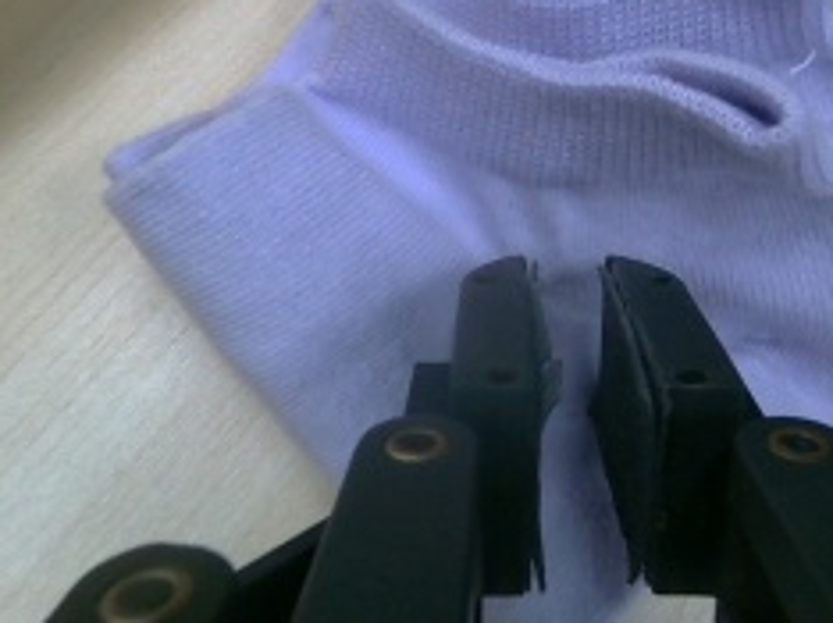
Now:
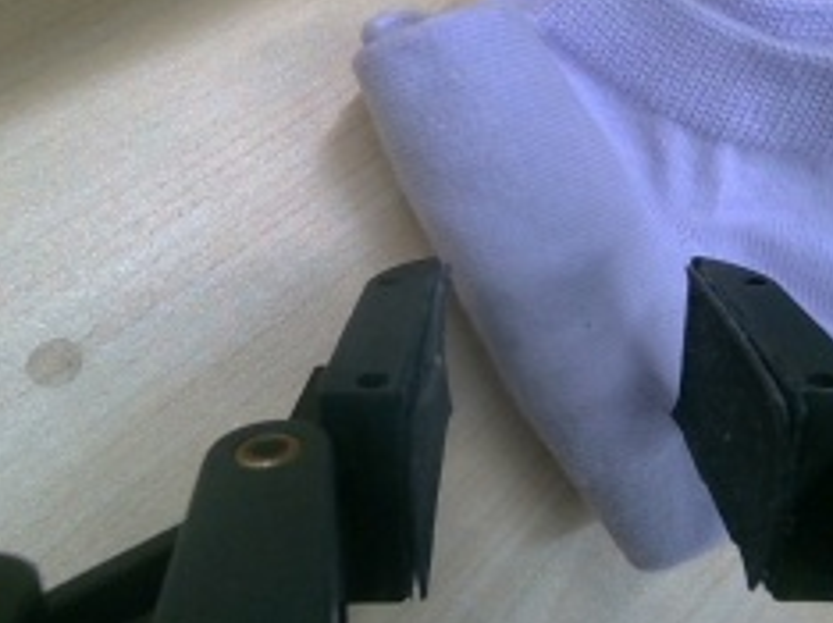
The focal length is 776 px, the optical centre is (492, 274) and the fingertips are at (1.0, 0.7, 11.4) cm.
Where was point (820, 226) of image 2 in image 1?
[701, 246]
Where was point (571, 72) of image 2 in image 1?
[372, 137]
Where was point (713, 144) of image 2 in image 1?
[538, 191]
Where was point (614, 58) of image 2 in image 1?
[410, 111]
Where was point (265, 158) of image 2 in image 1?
[73, 301]
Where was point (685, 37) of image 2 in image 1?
[467, 81]
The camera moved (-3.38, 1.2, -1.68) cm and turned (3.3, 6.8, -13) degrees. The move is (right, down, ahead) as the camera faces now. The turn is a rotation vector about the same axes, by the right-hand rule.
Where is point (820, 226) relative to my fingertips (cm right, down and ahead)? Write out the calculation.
Same point in image 1: (701, 246)
Lens distortion: small
Corrected for the turn = (701, 246) rotated by (-3.3, -6.8, 13) degrees = (602, 327)
Disparity in x = 602 - 820 = -218 px
Pixels from centre = 602 - 492 = 110 px
Depth = (focal length * move right - pixels from centre * move ahead) / disparity = (776 * (-3.38) - 110 * (-1.68)) / (-218) = (-2622.88 - (-184.8)) / (-218) = -2438.08 / (-218) = 11.2 cm
Right of the camera = (x - centre x) * depth / focal length = (820 - 492) * 11.2 / 776 = 4.7 cm
Down from the camera = (y - centre y) * depth / focal length = (226 - 274) * 11.2 / 776 = -0.7 cm
Offset = (right, down, depth) - fingertips = (4.7, -0.7, 11.2) - (1.0, 0.7, 11.4) = (3.7, -1.4, -0.2) cm
If I closed now, would that point be between the fingertips? maybe
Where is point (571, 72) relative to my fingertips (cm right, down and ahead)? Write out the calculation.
Same point in image 1: (372, 137)
Lens distortion: small
Corrected for the turn = (372, 137) rotated by (-3.3, -6.8, 13) degrees = (308, 145)
Disparity in x = 308 - 571 = -263 px
Pixels from centre = 308 - 492 = -184 px
Depth = (focal length * move right - pixels from centre * move ahead) / disparity = (776 * (-3.38) - (-184) * (-1.68)) / (-263) = (-2622.88 - 309.12) / (-263) = -2932 / (-263) = 11.1 cm
Right of the camera = (x - centre x) * depth / focal length = (571 - 492) * 11.1 / 776 = 1.1 cm
Down from the camera = (y - centre y) * depth / focal length = (72 - 274) * 11.1 / 776 = -2.9 cm
Offset = (right, down, depth) - fingertips = (1.1, -2.9, 11.1) - (1.0, 0.7, 11.4) = (0.1, -3.6, -0.3) cm
If I closed now, would that point be between the fingertips? no
